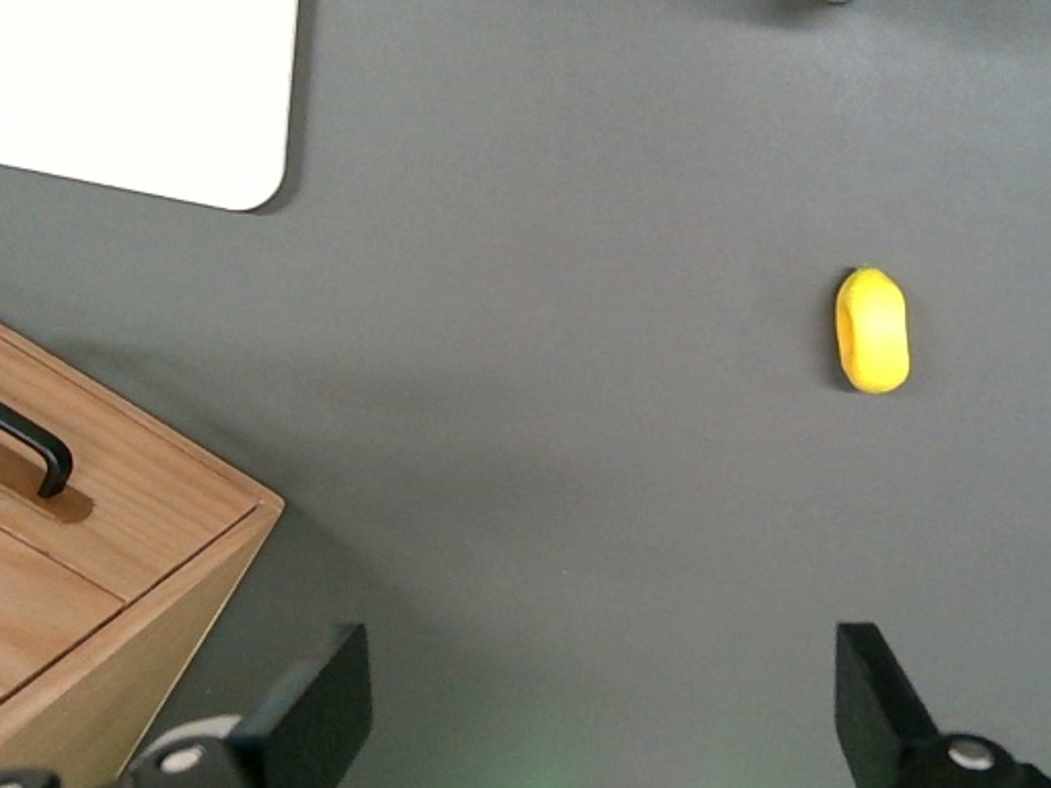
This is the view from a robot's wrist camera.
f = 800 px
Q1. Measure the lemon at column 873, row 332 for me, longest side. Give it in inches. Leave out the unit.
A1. 3.3

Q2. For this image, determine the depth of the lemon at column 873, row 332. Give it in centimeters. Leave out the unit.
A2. 51.8

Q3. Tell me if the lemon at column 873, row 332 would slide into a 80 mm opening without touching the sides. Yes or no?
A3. Yes.

